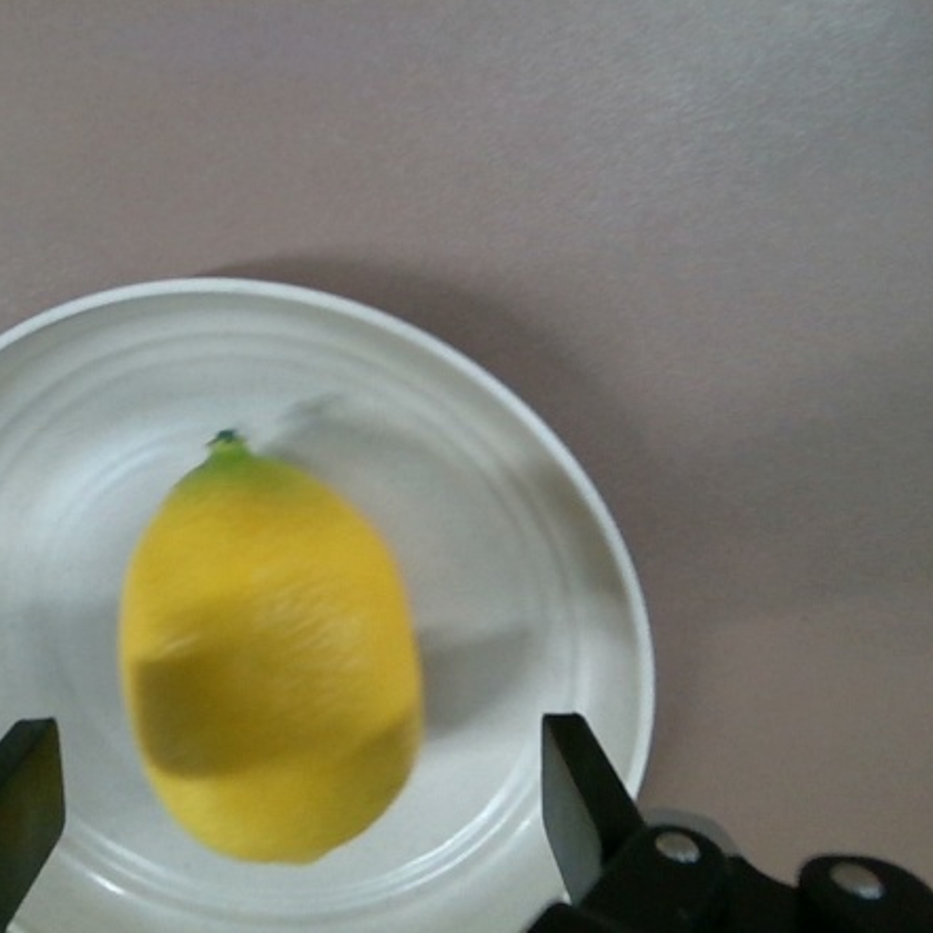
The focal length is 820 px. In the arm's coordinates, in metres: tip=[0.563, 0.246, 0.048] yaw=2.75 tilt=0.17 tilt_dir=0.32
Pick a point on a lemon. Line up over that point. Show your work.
Lemon: pixel (269, 646)
Going straight down, the gripper lands at: (303, 727)
Offset right in the picture ≈ -0.005 m
Offset up in the picture ≈ 0.020 m
Picture right, in the arm's axes = (cos(yaw), sin(yaw)) = (cos(2.75), sin(2.75)) = (-0.924, 0.382)
Picture up, in the arm's axes = (-sin(yaw), cos(yaw)) = (-0.382, -0.924)
Move = offset right · picture right + offset up · picture up = -0.005 · (-0.924, 0.382) + 0.020 · (-0.382, -0.924) = (-0.003, -0.020) m
New position = tip + move = (0.563, 0.246) + (-0.003, -0.020) = (0.560, 0.226) m
Length of the move = √((-0.003)² + (-0.020)²) = 0.02022 m
Lined up already (within 0.02 m)? 0.02022 ≥ 0.02, so no
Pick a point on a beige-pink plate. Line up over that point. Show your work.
Beige-pink plate: pixel (522, 532)
Going straight down, the gripper lands at: (303, 727)
Offset right in the picture ≈ 0.046 m
Offset up in the picture ≈ 0.024 m
Picture right, in the arm's axes = (cos(yaw), sin(yaw)) = (cos(2.75), sin(2.75)) = (-0.924, 0.382)
Picture up, in the arm's axes = (-sin(yaw), cos(yaw)) = (-0.382, -0.924)
Move = offset right · picture right + offset up · picture up = 0.046 · (-0.924, 0.382) + 0.024 · (-0.382, -0.924) = (-0.052, -0.005) m
New position = tip + move = (0.563, 0.246) + (-0.052, -0.005) = (0.511, 0.241) m
Length of the move = √((-0.052)² + (-0.005)²) = 0.052 m
Lined up already (within 0.02 m)? 0.052 ≥ 0.02, so no
